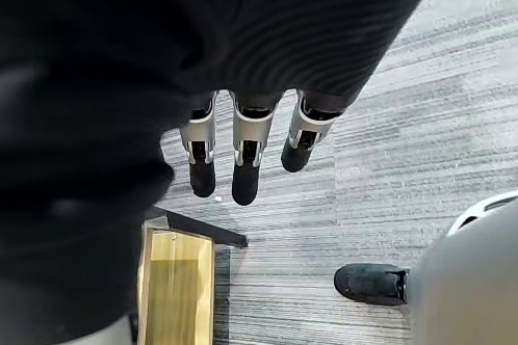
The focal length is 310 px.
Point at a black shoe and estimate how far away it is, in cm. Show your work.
Position in the image: (372, 284)
Endpoints: (369, 303), (372, 264)
Size in the image = √((372 - 369)² + (303 - 264)²) = 39 px
True size ≈ 6.3 cm
Depth = focal length × true size / size in the image = 310 × 6.3 / 39 = 50.1 cm
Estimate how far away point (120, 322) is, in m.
0.06
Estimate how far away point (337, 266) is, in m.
0.55
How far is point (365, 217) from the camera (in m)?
0.54
